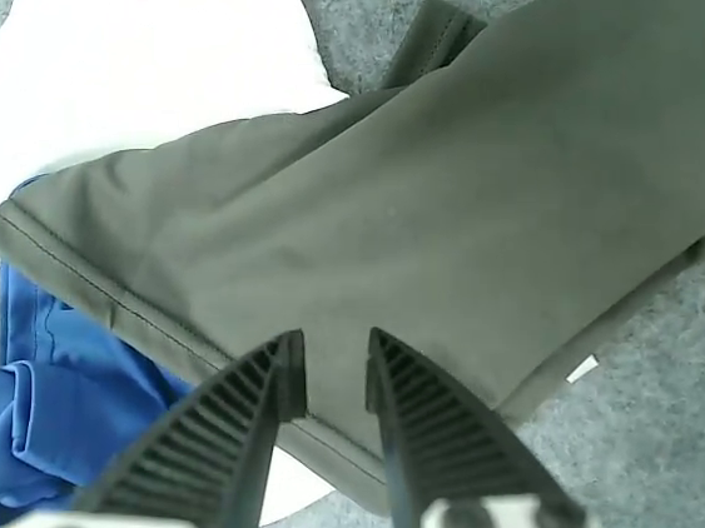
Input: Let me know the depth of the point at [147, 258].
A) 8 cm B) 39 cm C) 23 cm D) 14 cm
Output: C
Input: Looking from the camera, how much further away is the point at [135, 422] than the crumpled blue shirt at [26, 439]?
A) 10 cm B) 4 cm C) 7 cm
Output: B
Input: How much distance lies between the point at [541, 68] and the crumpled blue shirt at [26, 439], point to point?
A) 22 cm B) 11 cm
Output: A
